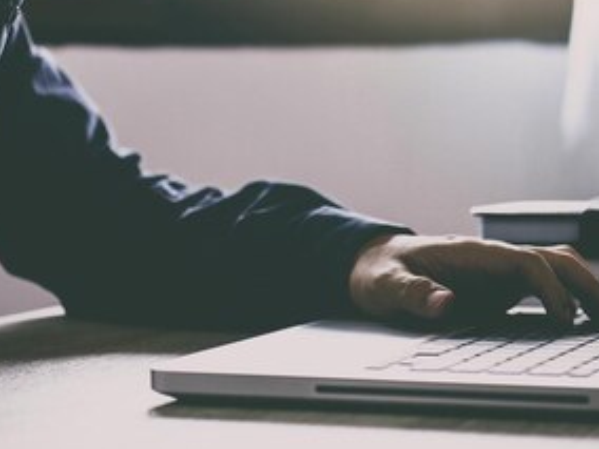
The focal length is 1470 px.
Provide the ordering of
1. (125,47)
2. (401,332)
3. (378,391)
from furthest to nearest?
1. (125,47)
2. (401,332)
3. (378,391)

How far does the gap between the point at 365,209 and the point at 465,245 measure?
1202 mm

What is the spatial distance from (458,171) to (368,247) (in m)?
1.17

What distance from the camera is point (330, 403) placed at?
78cm

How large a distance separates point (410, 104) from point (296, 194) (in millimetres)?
1011

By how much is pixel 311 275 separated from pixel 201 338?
104 millimetres

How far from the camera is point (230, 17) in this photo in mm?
2214

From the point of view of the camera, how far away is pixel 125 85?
2.17 meters

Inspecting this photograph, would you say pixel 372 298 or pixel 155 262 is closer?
pixel 372 298

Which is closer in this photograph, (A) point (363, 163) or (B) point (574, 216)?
(B) point (574, 216)

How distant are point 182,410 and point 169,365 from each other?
32 mm

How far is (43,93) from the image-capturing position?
141 cm

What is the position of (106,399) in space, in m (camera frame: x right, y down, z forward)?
(-0.11, 0.10, 0.82)

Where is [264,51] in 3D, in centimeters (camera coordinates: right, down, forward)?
(-5, -26, 223)

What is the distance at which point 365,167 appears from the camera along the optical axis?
7.48 ft

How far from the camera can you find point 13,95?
4.59 ft

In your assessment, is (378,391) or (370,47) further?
(370,47)

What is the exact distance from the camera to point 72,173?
1386 mm

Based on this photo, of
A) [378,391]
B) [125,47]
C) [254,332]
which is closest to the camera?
[378,391]

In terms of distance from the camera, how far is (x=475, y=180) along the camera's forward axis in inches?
90.6

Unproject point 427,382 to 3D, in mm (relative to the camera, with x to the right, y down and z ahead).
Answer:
(65, 81, 754)

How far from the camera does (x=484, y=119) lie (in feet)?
7.55

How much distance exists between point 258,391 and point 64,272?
569 mm
